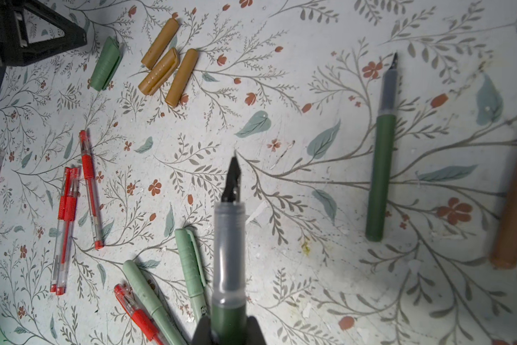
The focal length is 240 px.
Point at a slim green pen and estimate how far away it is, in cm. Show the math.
Location: (389, 85)
Endpoints: (374, 241), (392, 60)
Apparent span = sqrt((392 - 374)^2 + (241 - 60)^2) = 182 px
Real span ≈ 12.1 cm
Distance = focal length * real span / apparent span = 240 * 12.1 / 182 = 16.0 cm
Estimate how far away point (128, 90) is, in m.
0.29
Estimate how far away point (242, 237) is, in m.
0.07
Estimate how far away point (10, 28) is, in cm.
21.7
